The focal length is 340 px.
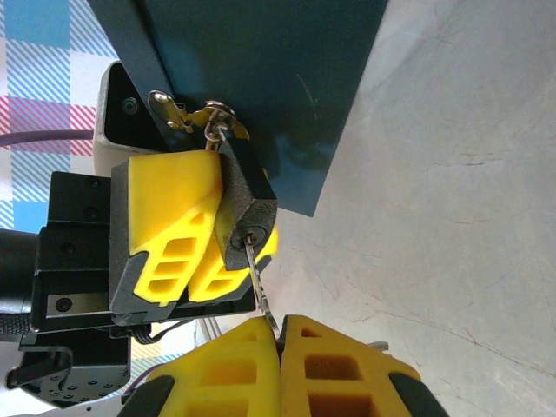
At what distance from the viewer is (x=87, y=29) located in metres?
0.569

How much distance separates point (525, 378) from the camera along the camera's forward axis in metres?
0.132

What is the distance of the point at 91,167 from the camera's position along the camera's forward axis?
24.42 inches

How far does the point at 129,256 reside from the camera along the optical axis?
103 millimetres

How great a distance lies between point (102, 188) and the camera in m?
0.156

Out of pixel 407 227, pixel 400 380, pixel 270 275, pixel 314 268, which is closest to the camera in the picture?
pixel 400 380

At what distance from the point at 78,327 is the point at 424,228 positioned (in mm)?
172

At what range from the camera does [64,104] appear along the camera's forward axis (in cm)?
58.3

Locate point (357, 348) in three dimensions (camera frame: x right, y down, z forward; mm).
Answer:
(18, 29, 72)

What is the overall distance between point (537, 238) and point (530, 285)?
0.019m

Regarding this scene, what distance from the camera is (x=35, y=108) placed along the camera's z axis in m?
0.568

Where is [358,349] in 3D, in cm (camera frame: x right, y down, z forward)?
(1.8, 2.9, 7.1)

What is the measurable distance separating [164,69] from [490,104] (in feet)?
0.445

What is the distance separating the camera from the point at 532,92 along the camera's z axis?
13.2 cm

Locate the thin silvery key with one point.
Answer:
[261,287]

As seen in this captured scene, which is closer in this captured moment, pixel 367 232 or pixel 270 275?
pixel 367 232

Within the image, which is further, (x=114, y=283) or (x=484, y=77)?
(x=484, y=77)

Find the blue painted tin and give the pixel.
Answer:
(261, 69)
